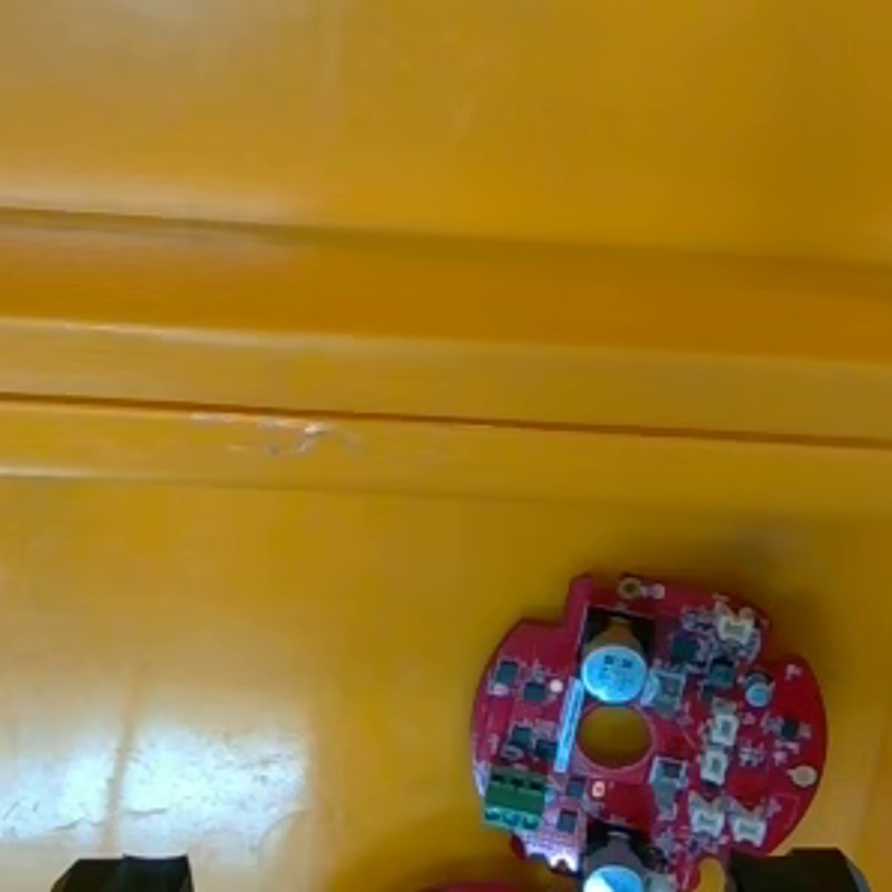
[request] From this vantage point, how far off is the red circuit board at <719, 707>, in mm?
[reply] 296 millimeters
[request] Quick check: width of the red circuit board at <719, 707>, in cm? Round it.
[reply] 9 centimeters
